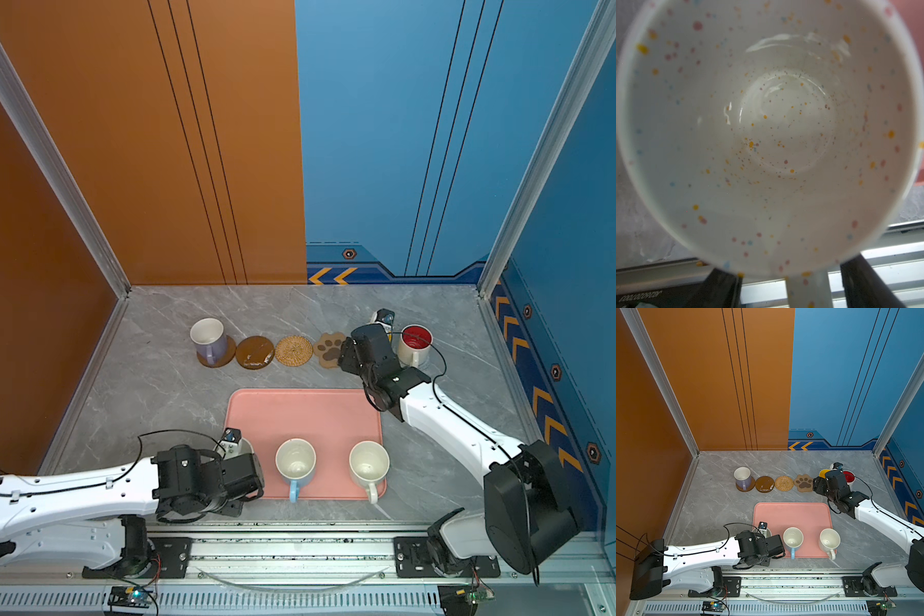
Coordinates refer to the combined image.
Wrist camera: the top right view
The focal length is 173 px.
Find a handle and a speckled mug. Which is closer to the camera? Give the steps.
Handle: pixel (806, 290), depth ≈ 6.6 cm
Speckled mug: pixel (765, 133), depth ≈ 13.3 cm
Compare the depths: 6.6 < 13.3
Closer to the camera: handle
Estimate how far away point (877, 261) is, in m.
0.168
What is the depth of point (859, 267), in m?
0.071
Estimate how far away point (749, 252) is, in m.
0.063
